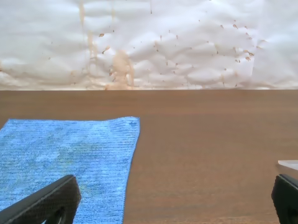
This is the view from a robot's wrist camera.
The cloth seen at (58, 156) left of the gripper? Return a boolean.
True
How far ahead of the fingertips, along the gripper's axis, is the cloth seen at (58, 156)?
0.198 m
